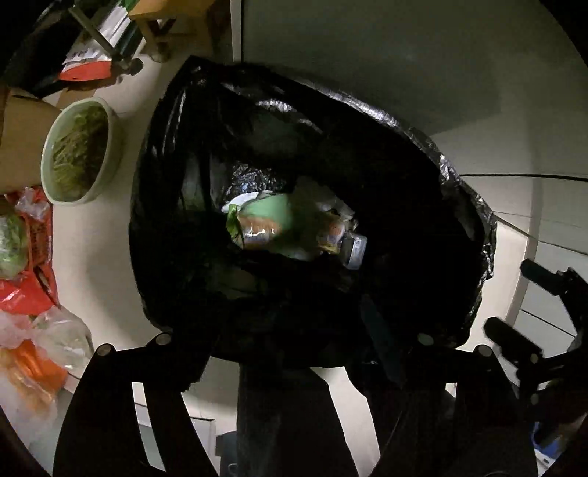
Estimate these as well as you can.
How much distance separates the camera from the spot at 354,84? The depth is 16 cm.
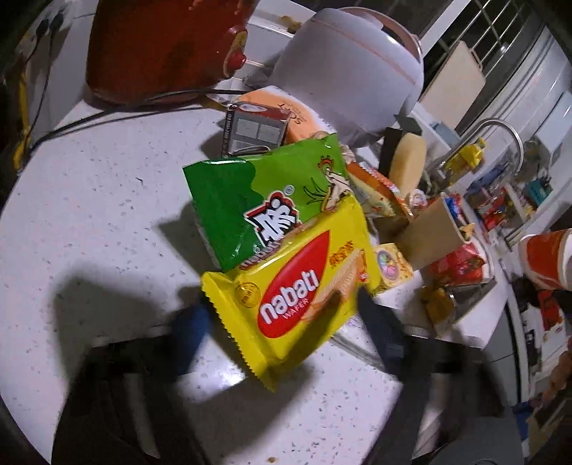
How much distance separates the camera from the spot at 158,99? The depth is 17 cm.
